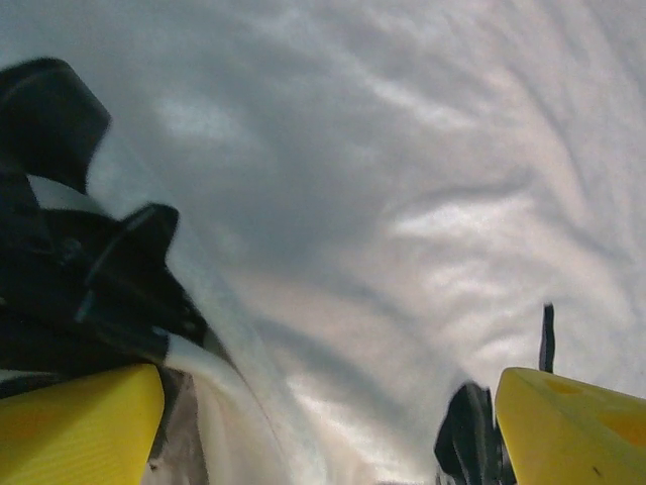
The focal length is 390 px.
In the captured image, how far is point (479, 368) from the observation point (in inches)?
6.24

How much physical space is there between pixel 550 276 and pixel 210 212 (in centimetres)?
15.6

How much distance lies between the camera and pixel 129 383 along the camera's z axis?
0.264 feet

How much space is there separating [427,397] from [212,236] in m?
0.099

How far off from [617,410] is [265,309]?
3.21 inches

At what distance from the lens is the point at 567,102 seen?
17.8 cm

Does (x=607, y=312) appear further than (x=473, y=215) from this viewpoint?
Yes

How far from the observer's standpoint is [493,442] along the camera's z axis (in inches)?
6.44

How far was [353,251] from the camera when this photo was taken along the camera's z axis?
0.411 ft

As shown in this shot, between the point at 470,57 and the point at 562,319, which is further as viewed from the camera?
the point at 562,319

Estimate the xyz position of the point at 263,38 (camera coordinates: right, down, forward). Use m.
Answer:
(-0.016, -0.056, 0.107)

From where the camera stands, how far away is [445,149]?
14.2 cm

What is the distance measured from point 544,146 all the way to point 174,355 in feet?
0.556

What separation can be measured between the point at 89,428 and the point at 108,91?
0.234ft

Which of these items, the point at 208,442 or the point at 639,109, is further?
the point at 639,109

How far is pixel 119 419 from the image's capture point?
7.6 cm

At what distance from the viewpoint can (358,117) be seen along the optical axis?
123 millimetres

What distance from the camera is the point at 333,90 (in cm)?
11.9

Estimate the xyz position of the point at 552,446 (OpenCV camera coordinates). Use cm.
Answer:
(4.2, 3.8, 7.2)

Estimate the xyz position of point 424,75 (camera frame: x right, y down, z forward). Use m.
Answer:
(0.035, -0.058, 0.136)

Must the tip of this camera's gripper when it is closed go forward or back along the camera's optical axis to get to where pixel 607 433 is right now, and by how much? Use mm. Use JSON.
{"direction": "back", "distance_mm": 31}

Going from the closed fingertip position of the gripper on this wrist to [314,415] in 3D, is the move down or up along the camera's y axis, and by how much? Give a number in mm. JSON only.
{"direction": "down", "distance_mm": 19}

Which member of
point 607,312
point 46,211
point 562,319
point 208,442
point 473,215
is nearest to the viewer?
point 46,211

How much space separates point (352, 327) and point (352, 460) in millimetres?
45

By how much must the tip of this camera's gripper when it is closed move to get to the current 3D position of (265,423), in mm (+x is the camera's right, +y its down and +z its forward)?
(-16, 12, 7)

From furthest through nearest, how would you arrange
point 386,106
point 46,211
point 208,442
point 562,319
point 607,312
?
point 607,312 > point 562,319 > point 386,106 > point 208,442 > point 46,211

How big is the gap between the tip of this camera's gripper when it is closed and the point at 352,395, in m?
0.040
